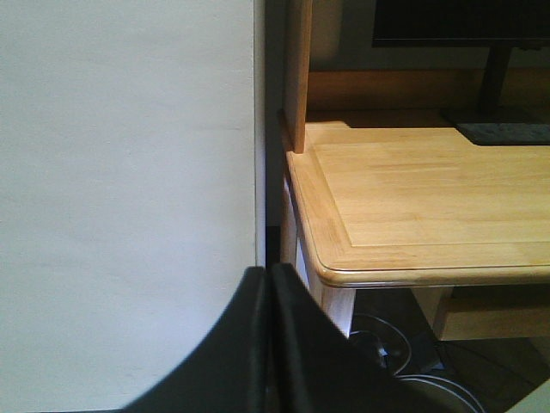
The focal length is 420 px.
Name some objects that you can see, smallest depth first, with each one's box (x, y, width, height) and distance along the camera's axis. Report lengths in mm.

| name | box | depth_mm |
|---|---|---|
| white panel | [0, 0, 255, 412] | 680 |
| black computer monitor | [372, 0, 178, 145] | 682 |

